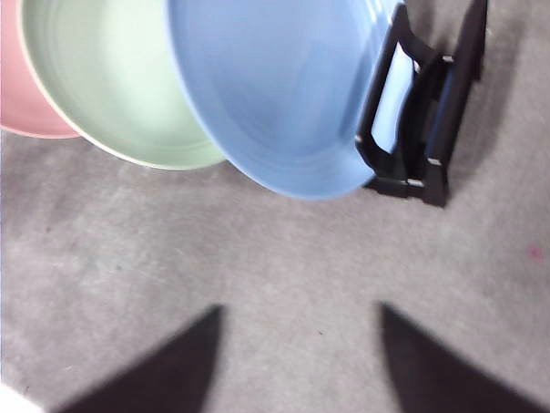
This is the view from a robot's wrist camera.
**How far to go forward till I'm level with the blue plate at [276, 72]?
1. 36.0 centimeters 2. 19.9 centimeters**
2. 19.9 centimeters

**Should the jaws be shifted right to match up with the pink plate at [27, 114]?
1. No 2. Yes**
1. No

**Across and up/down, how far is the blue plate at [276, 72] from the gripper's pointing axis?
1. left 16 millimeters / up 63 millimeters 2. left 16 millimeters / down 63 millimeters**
1. left 16 millimeters / up 63 millimeters

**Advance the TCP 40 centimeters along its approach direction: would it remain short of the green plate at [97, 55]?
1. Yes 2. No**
2. No

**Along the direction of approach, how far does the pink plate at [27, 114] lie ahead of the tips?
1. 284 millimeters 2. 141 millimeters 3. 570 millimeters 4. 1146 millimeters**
1. 284 millimeters

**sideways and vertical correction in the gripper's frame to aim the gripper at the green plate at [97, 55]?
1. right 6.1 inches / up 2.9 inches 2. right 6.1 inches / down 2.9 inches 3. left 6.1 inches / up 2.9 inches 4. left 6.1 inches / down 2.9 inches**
3. left 6.1 inches / up 2.9 inches

